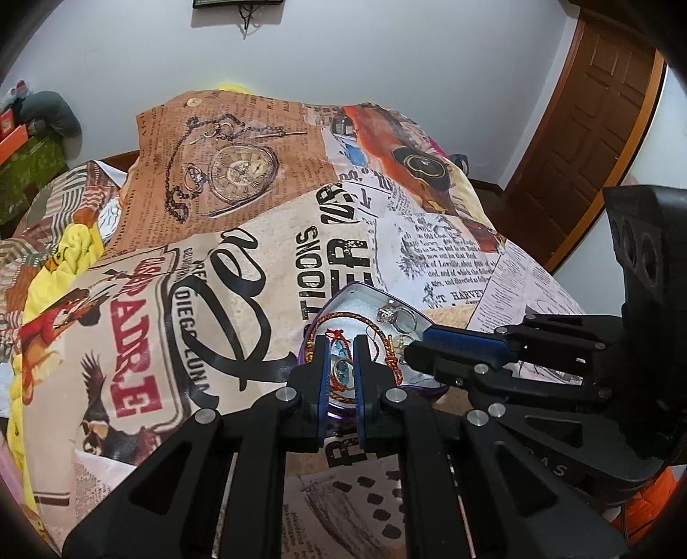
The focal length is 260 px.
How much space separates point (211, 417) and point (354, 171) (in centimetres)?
39.3

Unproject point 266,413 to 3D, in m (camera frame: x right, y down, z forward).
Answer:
(-0.023, 0.041, 0.069)

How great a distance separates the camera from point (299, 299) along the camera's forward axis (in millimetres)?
203

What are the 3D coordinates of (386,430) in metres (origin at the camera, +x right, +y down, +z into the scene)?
(0.012, 0.045, 0.068)

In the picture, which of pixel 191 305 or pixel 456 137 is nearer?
pixel 191 305

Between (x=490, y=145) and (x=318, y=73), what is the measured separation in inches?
52.62

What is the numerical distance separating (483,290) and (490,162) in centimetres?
199.0

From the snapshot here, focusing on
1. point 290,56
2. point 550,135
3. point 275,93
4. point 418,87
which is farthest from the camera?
point 550,135

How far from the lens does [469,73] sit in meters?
1.09

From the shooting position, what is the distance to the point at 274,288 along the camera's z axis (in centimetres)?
21.7

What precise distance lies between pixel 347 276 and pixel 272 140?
358mm

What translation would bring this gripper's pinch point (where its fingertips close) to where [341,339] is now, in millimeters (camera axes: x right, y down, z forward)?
(-1, 4, 31)

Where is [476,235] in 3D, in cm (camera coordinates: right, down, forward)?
(17.4, -5.4, 31.3)

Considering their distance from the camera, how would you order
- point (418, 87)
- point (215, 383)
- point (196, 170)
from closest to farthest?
point (215, 383) < point (196, 170) < point (418, 87)

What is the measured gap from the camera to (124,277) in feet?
0.71

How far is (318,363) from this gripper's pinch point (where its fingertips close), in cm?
3.4

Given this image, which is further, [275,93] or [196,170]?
[275,93]

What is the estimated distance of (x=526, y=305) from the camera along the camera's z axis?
24.3cm

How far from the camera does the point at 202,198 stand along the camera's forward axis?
1.227ft

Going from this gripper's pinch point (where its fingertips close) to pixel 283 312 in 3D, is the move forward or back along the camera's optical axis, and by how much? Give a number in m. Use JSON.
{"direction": "forward", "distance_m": 0.069}

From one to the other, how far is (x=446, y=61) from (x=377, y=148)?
1.10 m

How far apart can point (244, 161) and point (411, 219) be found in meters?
0.32

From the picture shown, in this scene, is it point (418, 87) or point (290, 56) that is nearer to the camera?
point (290, 56)

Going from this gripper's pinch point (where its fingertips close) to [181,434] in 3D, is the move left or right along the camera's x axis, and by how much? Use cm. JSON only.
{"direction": "left", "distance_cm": 4.5}

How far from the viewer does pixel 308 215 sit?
0.27 m

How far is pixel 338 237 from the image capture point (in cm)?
24.3

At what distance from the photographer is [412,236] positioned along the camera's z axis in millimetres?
279
